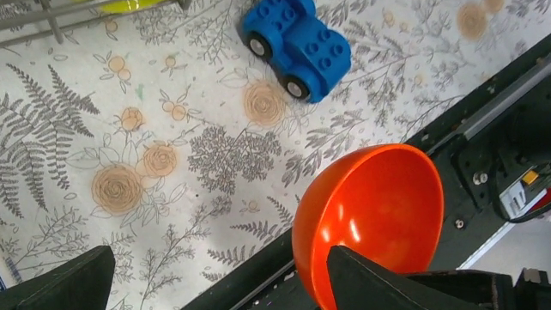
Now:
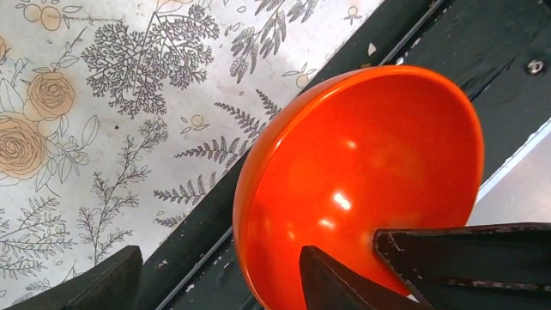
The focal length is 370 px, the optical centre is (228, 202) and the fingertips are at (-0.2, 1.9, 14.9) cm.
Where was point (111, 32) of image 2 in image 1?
[214, 132]
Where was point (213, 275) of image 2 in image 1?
out of view
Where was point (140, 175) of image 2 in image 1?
[202, 235]
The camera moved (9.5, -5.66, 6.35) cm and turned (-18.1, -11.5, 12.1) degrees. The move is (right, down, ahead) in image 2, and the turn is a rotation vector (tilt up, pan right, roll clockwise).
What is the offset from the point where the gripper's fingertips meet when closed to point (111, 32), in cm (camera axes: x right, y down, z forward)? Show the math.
In image 1: (214, 132)
Lens distortion: small
Without the rotation = (214, 132) rotated by (18.1, 11.5, -12.1) degrees = (262, -5)
Shift in x = 262 - 111 = 151 px
Pixels from centre = 262 - 228 = 34 px
Depth = (focal length · move right - pixels from centre · move ahead) / shift = (370 · 9.5 - 34 · 6.35) / 151 = (3515 - 215.9) / 151 = 3299.1 / 151 = 21.8 cm
Right of the camera ≈ -7.0 cm
Down from the camera ≈ -10.2 cm
Offset = (right, down, depth) - fingertips = (-7.0, -10.2, 21.8) - (-0.2, 1.9, 14.9) = (-6.8, -12.1, 6.9) cm
Between the fingers? no
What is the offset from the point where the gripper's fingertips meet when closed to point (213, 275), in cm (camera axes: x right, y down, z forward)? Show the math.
In image 1: out of view, so can't triangulate
Depth by eye ≈ 27.5 cm
Right of the camera = (x - centre x) · depth / focal length = (213 - 228) · 27.5 / 370 = -1.1 cm
Down from the camera = (y - centre y) · depth / focal length = (275 - 202) · 27.5 / 370 = 5.4 cm
Offset = (right, down, depth) - fingertips = (-1.1, 5.4, 27.5) - (-0.2, 1.9, 14.9) = (-0.9, 3.5, 12.6) cm
Between the fingers? no
